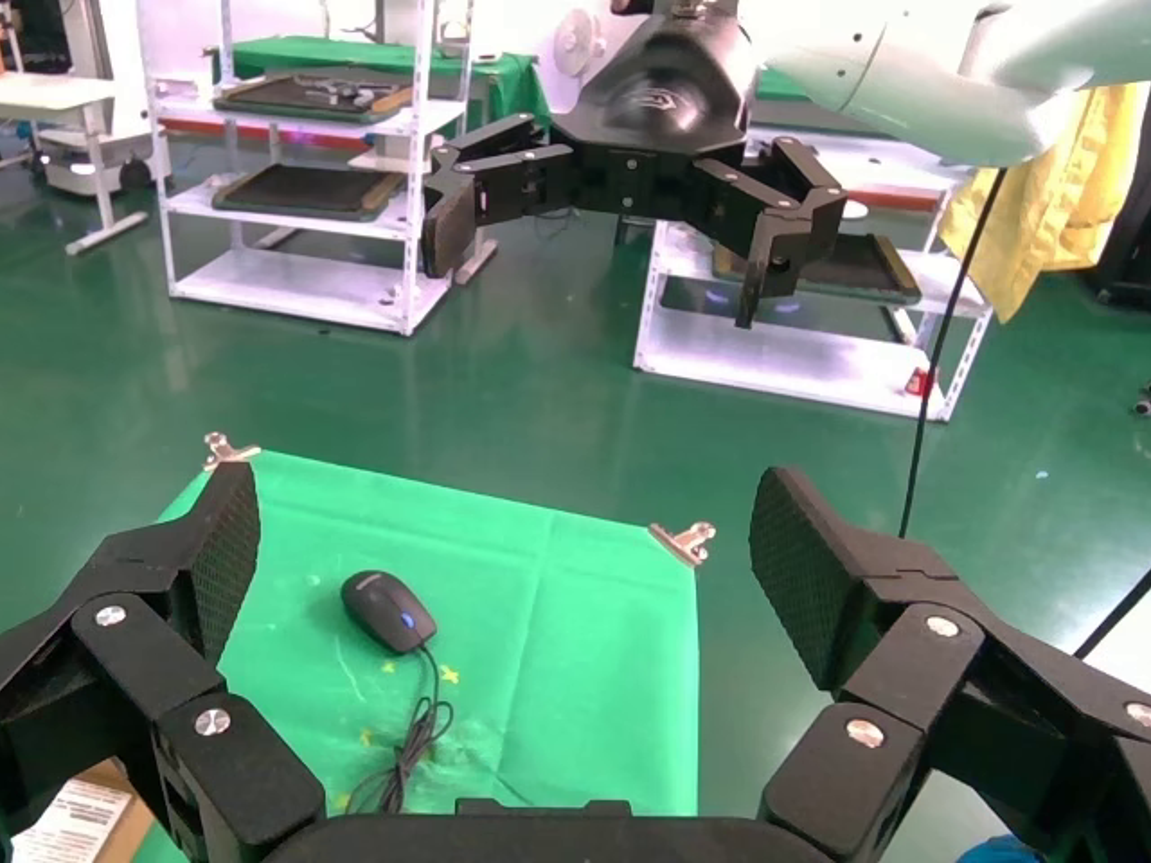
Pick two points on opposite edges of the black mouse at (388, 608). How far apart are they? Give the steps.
Physical span ≈ 5.6 cm
Edge pixels: (366, 631), (408, 589)
Span in the image = √((408 − 366)² + (631 − 589)²) = 59 px
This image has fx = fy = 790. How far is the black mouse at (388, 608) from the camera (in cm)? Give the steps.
Depth = focal length × physical span / span in the image = 790 × 5.6 / 59 = 75.0 cm
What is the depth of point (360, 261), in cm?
356.8
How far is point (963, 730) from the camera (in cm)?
10.3
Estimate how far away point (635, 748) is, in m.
0.660
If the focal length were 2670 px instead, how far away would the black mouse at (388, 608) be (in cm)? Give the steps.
Depth = focal length × physical span / span in the image = 2670 × 5.6 / 59 = 253.4 cm
